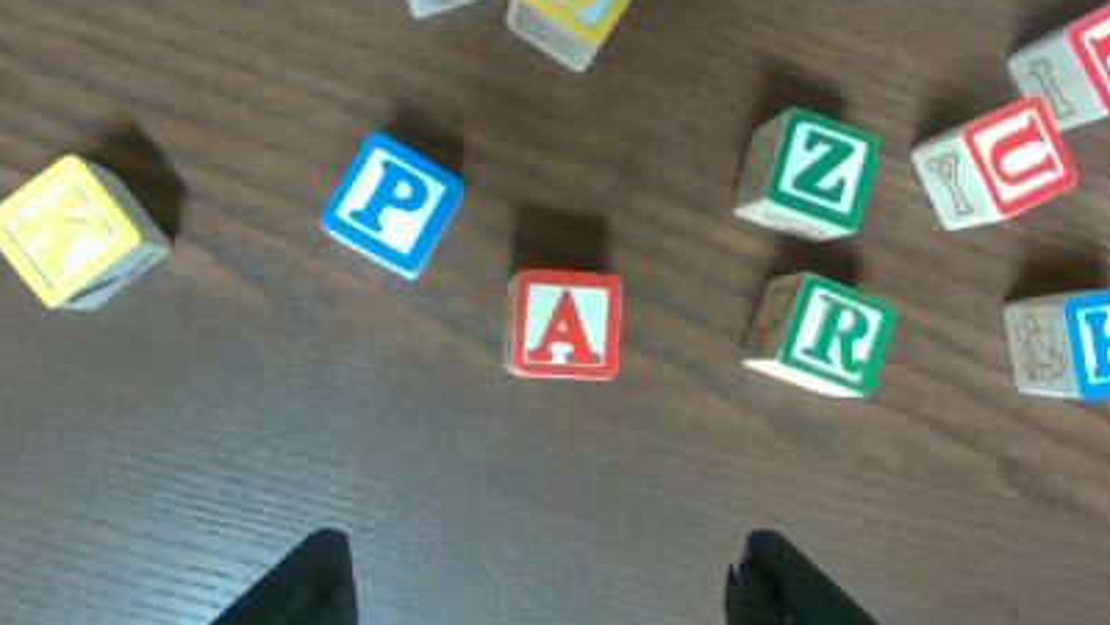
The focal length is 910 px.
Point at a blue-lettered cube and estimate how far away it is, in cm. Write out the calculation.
Pixel: (398, 195)
Edge pixels: (364, 255), (422, 157)
Size in the image = √((422 − 364)² + (255 − 157)²) = 114 px
Physical size ≈ 3.1 cm
Depth = focal length × physical size / size in the image = 910 × 3.1 / 114 = 24.7 cm
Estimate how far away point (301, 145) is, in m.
0.28
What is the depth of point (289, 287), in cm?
27.1
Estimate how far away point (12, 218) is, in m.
0.23
